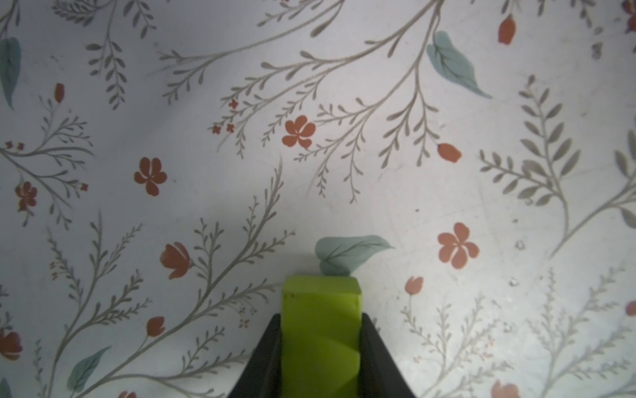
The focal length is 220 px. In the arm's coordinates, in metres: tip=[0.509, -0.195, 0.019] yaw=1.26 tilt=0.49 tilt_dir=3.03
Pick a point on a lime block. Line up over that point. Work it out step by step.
Lime block: at (322, 348)
Where the gripper would land: (317, 324)
Error right in the image ~ 0.003 m
Error up in the image ~ 0.000 m
Image right, in the arm's axes = (cos(yaw), sin(yaw)) = (cos(1.26), sin(1.26)) = (0.306, 0.952)
Image up, in the arm's axes = (-sin(yaw), cos(yaw)) = (-0.952, 0.306)
Move = error right * image right + error up * image up = 0.003 * (0.306, 0.952) + 0.000 * (-0.952, 0.306) = (0.001, 0.003) m
Target = tip + move = (0.509, -0.195) + (0.001, 0.003) = (0.510, -0.192) m
Distance to move = sqrt(0.001**2 + 0.003**2) = 0.003 m
Lined up before the move (within 0.02 m)? 0.003 < 0.02, so yes
